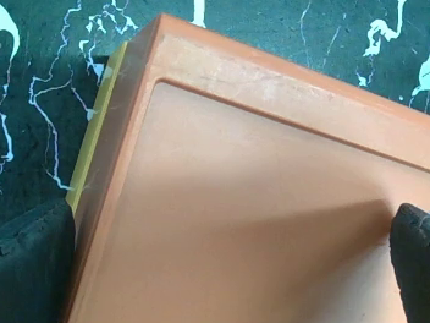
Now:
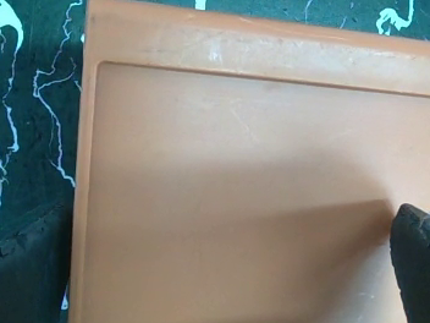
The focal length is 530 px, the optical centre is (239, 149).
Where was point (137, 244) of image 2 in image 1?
[181, 250]
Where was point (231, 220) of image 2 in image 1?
[273, 225]
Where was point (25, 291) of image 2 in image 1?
on the gripper
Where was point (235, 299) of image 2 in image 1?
[275, 304]
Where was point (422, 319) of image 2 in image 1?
on the gripper
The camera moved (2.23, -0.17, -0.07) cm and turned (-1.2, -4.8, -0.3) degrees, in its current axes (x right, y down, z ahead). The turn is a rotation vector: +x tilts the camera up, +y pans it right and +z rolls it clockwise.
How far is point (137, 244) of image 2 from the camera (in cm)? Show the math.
Match in image 1: (181, 250)
Lens distortion: small
Without the rotation = (181, 250) rotated by (1.2, 4.8, 0.3) degrees = (225, 238)
Parallax in x = 225 - 137 = 88 px
Pixels from centre = 225 - 239 = -14 px
Depth = (focal length * move right - pixels from centre * move ahead) / parallax = (530 * 2.23 - (-14) * (-0.07)) / 88 = (1181.9 - 0.98) / 88 = 1180.92 / 88 = 13.4 cm
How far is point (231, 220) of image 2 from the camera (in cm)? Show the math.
Match in image 1: (273, 225)
Lens distortion: small
Without the rotation = (273, 225) rotated by (1.2, 4.8, 0.3) degrees = (317, 215)
Parallax in x = 317 - 231 = 86 px
Pixels from centre = 317 - 239 = 78 px
Depth = (focal length * move right - pixels from centre * move ahead) / parallax = (530 * 2.23 - 78 * (-0.07)) / 86 = (1181.9 - (-5.46)) / 86 = 1187.36 / 86 = 13.8 cm
